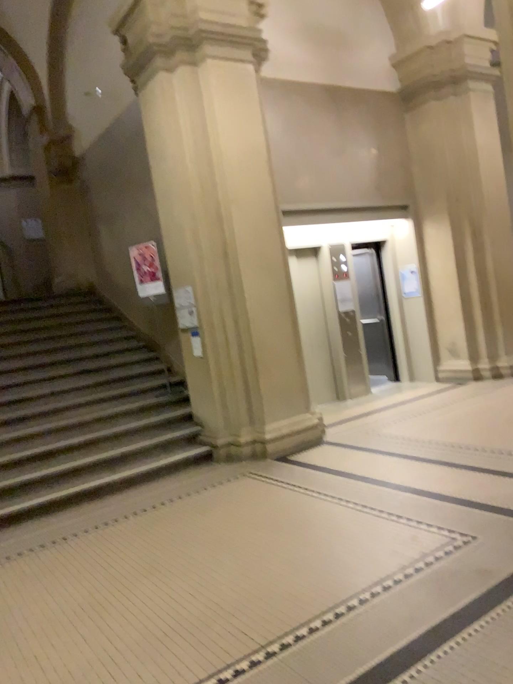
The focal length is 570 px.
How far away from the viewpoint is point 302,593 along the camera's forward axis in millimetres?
2893

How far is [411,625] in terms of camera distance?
248 centimetres

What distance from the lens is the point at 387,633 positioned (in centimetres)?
245

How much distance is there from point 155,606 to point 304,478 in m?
2.05

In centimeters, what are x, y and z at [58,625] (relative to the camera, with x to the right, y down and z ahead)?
(-103, 152, 296)

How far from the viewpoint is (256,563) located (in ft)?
10.8

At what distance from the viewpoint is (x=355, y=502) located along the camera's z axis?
4.07 metres

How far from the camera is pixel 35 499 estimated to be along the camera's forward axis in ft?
15.6

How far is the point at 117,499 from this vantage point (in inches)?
193

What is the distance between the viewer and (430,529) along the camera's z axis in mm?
3428

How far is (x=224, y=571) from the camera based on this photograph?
129 inches

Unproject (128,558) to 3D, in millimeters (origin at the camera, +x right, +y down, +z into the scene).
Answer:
(-824, 1453, 3680)

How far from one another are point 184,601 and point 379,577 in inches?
40.6

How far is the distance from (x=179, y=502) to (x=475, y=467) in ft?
7.78

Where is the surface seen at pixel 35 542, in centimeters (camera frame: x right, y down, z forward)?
(-164, 155, 423)
